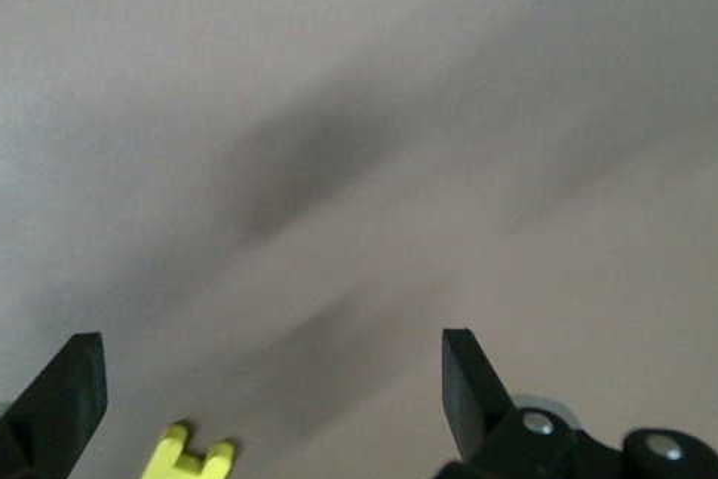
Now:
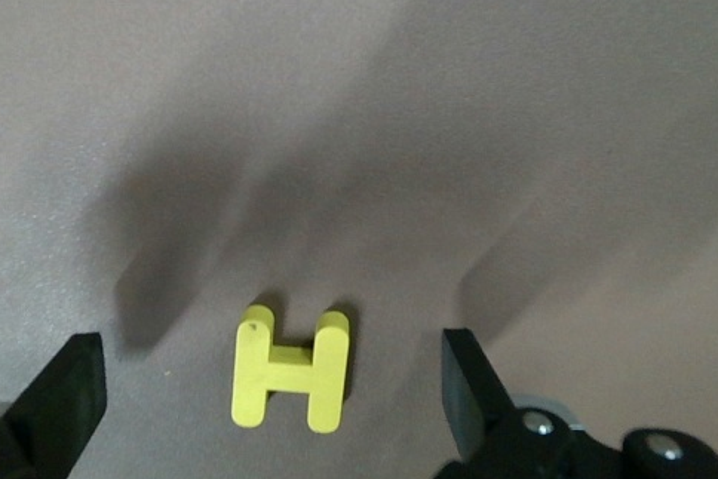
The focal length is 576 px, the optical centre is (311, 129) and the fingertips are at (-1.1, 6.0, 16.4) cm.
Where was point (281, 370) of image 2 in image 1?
[178, 474]
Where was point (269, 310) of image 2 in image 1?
[185, 430]
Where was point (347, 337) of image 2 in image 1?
[229, 464]
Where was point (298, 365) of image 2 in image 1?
[191, 473]
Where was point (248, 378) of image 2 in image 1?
[155, 474]
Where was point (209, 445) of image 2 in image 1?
out of view
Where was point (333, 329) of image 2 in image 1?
[220, 458]
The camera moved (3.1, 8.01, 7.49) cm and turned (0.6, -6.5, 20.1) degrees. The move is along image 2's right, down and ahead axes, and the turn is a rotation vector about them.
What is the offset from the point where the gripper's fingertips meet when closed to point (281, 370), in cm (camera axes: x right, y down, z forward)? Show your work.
In image 1: (178, 474)
Lens distortion: small
Without the rotation = (178, 474) rotated by (-0.6, 6.5, -20.1) degrees = (370, 493)
Disparity in y = 493 - 370 = 123 px
Pixels from centre = 493 - 129 = 364 px
Depth = (focal length × move down - pixels from centre × move ahead) / disparity = (576 × 8.01 - 364 × 7.49) / 123 = (4613.76 - 2726.36) / 123 = 1887.4 / 123 = 15.3 cm
Right of the camera = (x - centre x) × depth / focal length = (281 - 311) × 15.3 / 576 = -0.8 cm
Down from the camera = (y - centre y) × depth / focal length = (370 - 129) × 15.3 / 576 = 6.4 cm
From the fingertips = (right, down, depth) - fingertips = (-0.8, 6.4, 15.3) - (-1.1, 6.0, 16.4) = (0.3, 0.4, -1.1) cm
Between the fingers? yes
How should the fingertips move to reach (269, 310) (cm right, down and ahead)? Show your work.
In image 1: (185, 430)
Lens distortion: small
Without the rotation = (185, 430) rotated by (-0.6, 6.5, -20.1) degrees = (361, 449)
Disparity in y = 449 - 310 = 139 px
Pixels from centre = 449 - 129 = 320 px
Depth = (focal length × move down - pixels from centre × move ahead) / disparity = (576 × 8.01 - 320 × 7.49) / 139 = (4613.76 - 2396.8) / 139 = 2216.96 / 139 = 15.9 cm
Right of the camera = (x - centre x) × depth / focal length = (269 - 311) × 15.9 / 576 = -1.2 cm
Down from the camera = (y - centre y) × depth / focal length = (310 - 129) × 15.9 / 576 = 5.0 cm
From the fingertips = (right, down, depth) - fingertips = (-1.2, 5.0, 15.9) - (-1.1, 6.0, 16.4) = (-0.1, -1.0, -0.5) cm
Between the fingers? maybe
